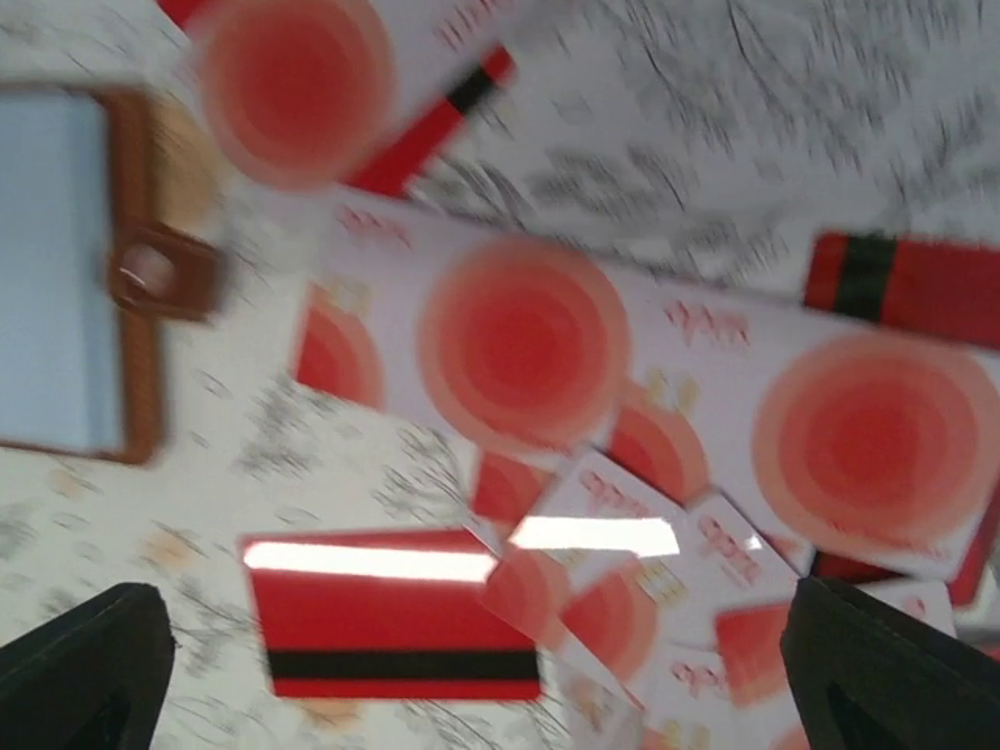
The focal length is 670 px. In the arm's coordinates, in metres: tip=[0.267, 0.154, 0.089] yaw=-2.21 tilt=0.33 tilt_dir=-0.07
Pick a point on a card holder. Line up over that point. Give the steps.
Card holder: at (161, 274)
Where the gripper would land: (545, 460)
Error right in the image ≈ -0.099 m
Error up in the image ≈ 0.050 m
Image right, in the arm's axes = (cos(yaw), sin(yaw)) = (cos(-2.21), sin(-2.21)) = (-0.597, -0.803)
Image up, in the arm's axes = (-sin(yaw), cos(yaw)) = (0.803, -0.597)
Move = error right × image right + error up × image up = -0.099 × (-0.597, -0.803) + 0.050 × (0.803, -0.597) = (0.099, 0.050) m
Target = tip + move = (0.267, 0.154) + (0.099, 0.050) = (0.366, 0.204) m
Length of the move = √(0.099² + 0.050²) = 0.111 m
Lined up already (within 0.02 m)? 0.111 ≥ 0.02, so no
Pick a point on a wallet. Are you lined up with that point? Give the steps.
Wallet: at (0, 274)
Where the gripper would land: (545, 460)
Error right in the image ≈ -0.151 m
Error up in the image ≈ 0.051 m
Image right, in the arm's axes = (cos(yaw), sin(yaw)) = (cos(-2.21), sin(-2.21)) = (-0.597, -0.803)
Image up, in the arm's axes = (-sin(yaw), cos(yaw)) = (0.803, -0.597)
Move = error right × image right + error up × image up = -0.151 × (-0.597, -0.803) + 0.051 × (0.803, -0.597) = (0.131, 0.091) m
Target = tip + move = (0.267, 0.154) + (0.131, 0.091) = (0.398, 0.245) m
Length of the move = √(0.131² + 0.091²) = 0.160 m
Lined up (within 0.02 m)? 0.160 ≥ 0.02, so no
